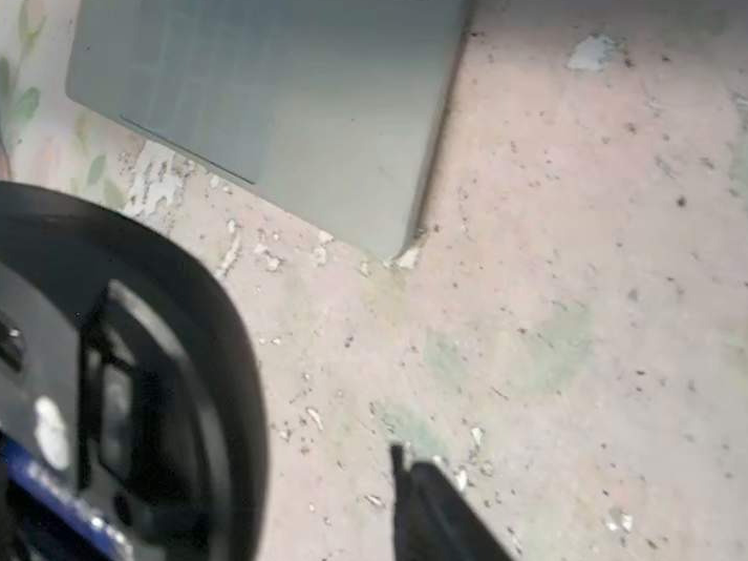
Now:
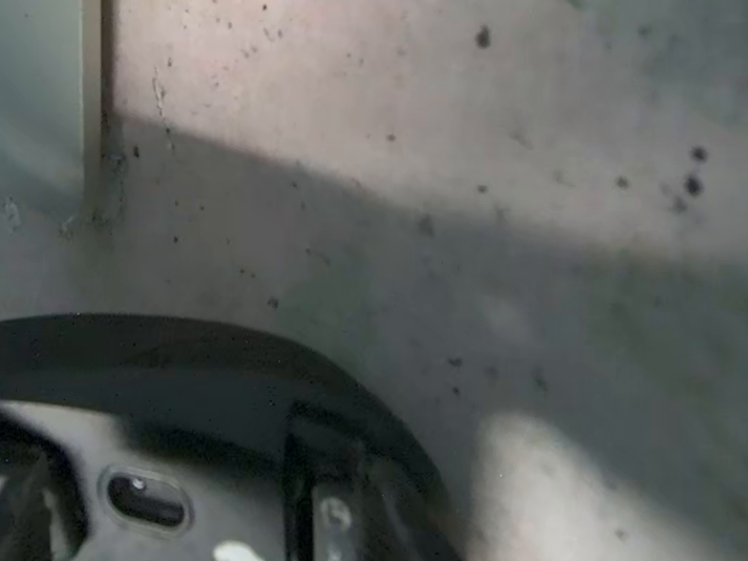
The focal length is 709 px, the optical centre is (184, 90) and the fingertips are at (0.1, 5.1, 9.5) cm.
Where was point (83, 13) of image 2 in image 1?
[425, 141]
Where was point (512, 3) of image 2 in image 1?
[700, 187]
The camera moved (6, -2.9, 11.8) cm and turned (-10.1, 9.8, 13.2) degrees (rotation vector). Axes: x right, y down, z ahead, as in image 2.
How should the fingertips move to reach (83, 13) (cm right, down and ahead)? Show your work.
Match in image 1: (425, 141)
Lens distortion: small
With the camera's turn undone = (425, 141) rotated by (10.1, -9.8, -13.2) degrees = (289, -24)
Shift in x = 289 − 83 = 206 px
Pixels from centre = 289 − 184 = 105 px
Depth = (focal length × move right − pixels from centre × move ahead) ÷ shift = (709 × 6 − 105 × 11.8) ÷ 206 = (4254 − 1239) ÷ 206 = 3015 ÷ 206 = 14.6 cm
Right of the camera = (x − centre x) × depth ÷ focal length = (83 − 184) × 14.6 ÷ 709 = -2.1 cm
Down from the camera = (y − centre y) × depth ÷ focal length = (13 − 90) × 14.6 ÷ 709 = -1.6 cm
From the fingertips = (right, down, depth) − fingertips = (-2.1, -1.6, 14.6) − (0.1, 5.1, 9.5) = (-2.2, -6.7, 5.1) cm
Between the fingers? no
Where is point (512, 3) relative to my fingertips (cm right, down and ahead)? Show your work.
Match in image 1: (700, 187)
Lens distortion: small, but non-square pixels can throw off triangulation
Estimated depth ≈ 9.5 cm
Right of the camera = (x − centre x) × depth ÷ focal length = (512 − 184) × 9.5 ÷ 709 = 4.4 cm
Down from the camera = (y − centre y) × depth ÷ focal length = (3 − 90) × 9.5 ÷ 709 = -1.2 cm
From the fingertips = (right, down, depth) − fingertips = (4.4, -1.2, 9.5) − (0.1, 5.1, 9.5) = (4.3, -6.3, 0.0) cm
Between the fingers? no
